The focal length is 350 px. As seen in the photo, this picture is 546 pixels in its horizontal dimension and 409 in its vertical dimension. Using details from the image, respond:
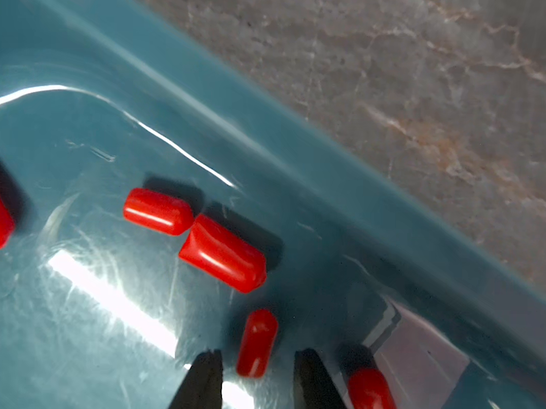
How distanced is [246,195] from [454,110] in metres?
0.065

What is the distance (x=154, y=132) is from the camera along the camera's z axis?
0.314ft

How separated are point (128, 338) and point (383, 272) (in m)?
0.080

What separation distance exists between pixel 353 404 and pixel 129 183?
0.292ft

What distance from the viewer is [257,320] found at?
0.102 m

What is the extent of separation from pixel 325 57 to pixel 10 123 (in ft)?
0.304

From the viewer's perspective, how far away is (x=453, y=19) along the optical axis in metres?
0.098

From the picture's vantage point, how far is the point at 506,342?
112 mm

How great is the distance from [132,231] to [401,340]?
8.7 cm

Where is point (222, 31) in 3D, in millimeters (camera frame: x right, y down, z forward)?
(-15, -47, 96)

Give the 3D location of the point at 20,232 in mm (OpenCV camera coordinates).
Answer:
(-75, 7, 100)

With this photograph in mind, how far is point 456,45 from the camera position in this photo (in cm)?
9.9

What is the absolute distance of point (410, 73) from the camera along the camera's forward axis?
100mm

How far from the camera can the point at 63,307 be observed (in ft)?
0.342

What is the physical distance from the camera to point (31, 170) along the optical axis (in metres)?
0.097

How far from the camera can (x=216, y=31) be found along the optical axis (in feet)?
0.314

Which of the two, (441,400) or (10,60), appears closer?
(10,60)

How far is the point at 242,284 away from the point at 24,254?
0.066 meters

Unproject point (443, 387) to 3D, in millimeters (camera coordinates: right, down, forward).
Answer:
(52, 52, 112)
